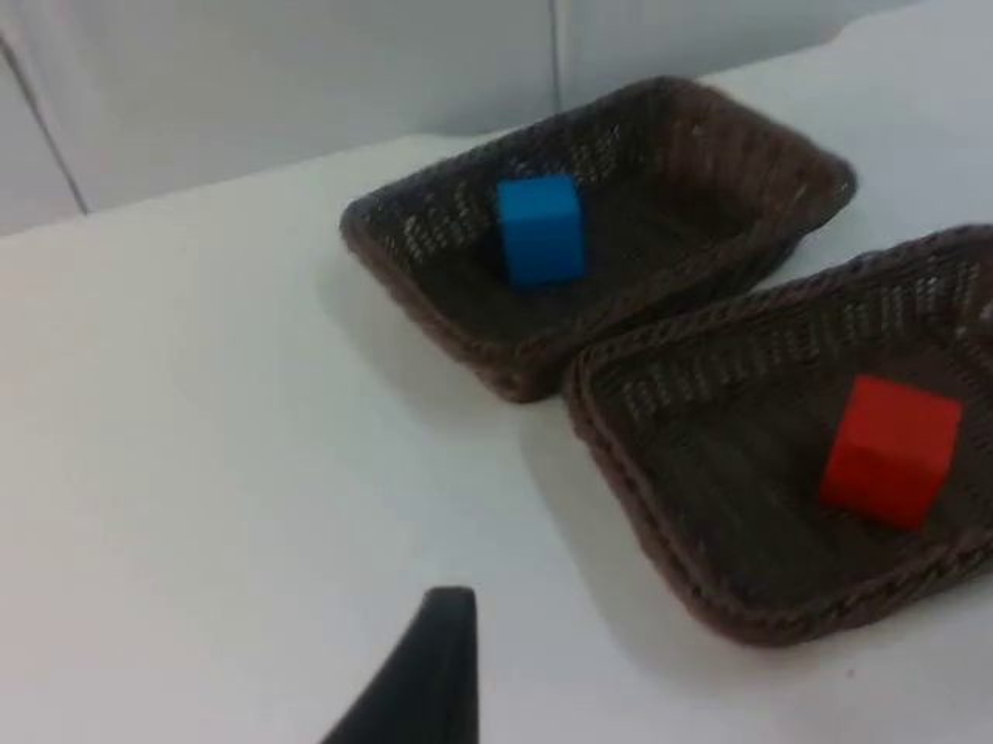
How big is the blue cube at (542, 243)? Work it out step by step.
Real size ≈ 6.7 cm
Edge pixels: (535, 178), (547, 283)
Apparent size = √((547 - 535)² + (283 - 178)²) = 106 px
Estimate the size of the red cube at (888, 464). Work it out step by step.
Real size ≈ 6.6 cm
Edge pixels: (872, 517), (913, 389)
Apparent size = √((913 - 872)² + (517 - 389)²) = 134 px
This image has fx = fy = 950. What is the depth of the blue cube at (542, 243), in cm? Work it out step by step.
Distance = focal length × real size / apparent size = 950 × 6.7 / 106 = 60.0 cm
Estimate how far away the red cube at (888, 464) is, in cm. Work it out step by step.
Distance = focal length × real size / apparent size = 950 × 6.6 / 134 = 46.8 cm
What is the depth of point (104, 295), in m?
0.669
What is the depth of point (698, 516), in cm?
48.3
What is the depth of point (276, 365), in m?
0.606
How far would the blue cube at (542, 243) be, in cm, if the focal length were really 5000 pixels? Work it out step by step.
Distance = focal length × real size / apparent size = 5000 × 6.7 / 106 = 316.0 cm
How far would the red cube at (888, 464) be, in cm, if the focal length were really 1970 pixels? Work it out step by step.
Distance = focal length × real size / apparent size = 1970 × 6.6 / 134 = 97.0 cm
